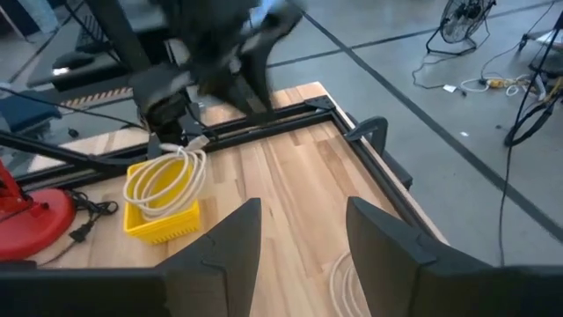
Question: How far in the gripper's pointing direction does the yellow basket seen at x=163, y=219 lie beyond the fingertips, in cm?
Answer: 28.5

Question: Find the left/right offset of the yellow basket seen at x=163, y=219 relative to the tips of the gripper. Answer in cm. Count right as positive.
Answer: -19.1

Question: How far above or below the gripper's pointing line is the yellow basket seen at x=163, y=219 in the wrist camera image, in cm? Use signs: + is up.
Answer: -18.5

